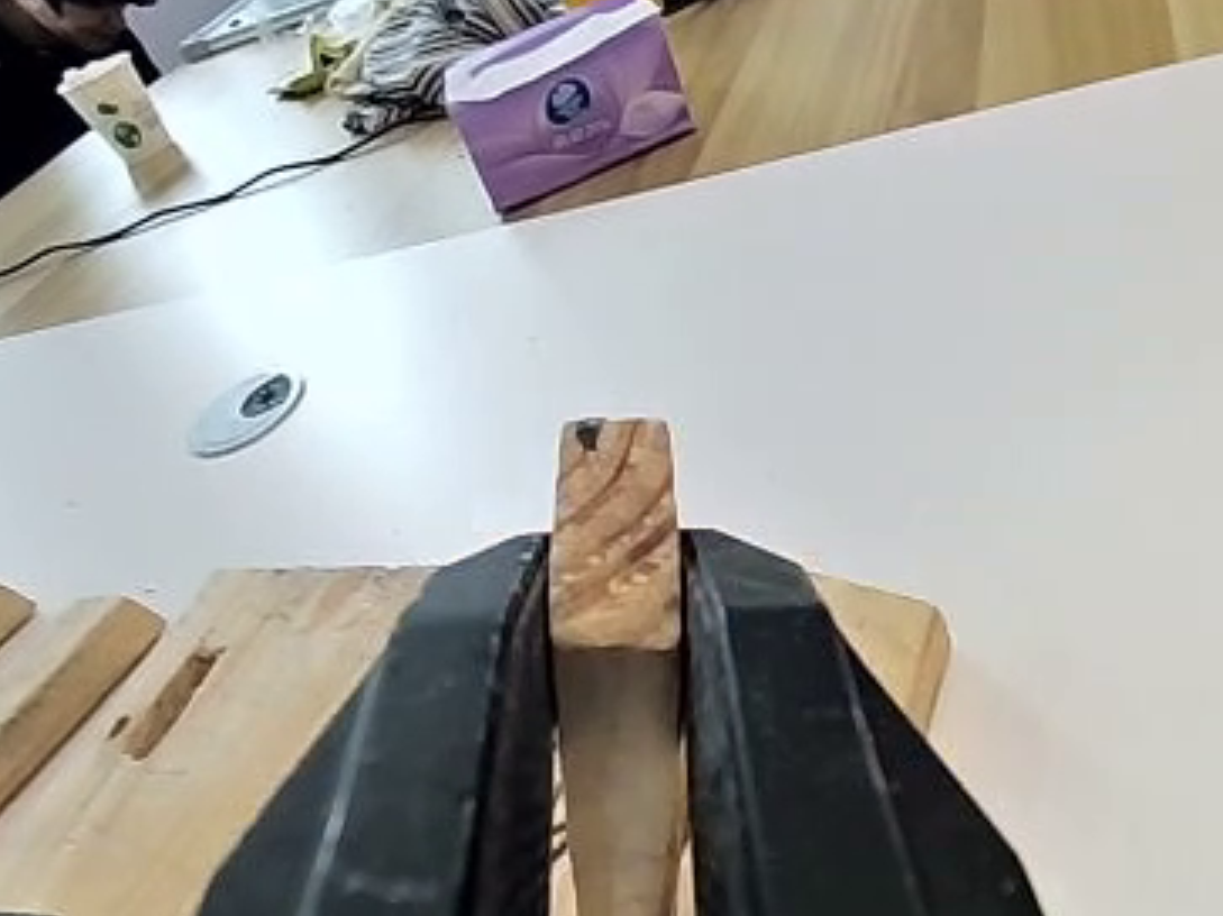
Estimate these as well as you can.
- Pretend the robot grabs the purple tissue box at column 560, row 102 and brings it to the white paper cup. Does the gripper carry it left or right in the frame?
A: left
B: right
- A
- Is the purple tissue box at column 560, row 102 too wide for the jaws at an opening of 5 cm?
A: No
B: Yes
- B
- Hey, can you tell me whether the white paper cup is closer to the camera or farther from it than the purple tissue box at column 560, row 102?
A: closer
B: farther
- B
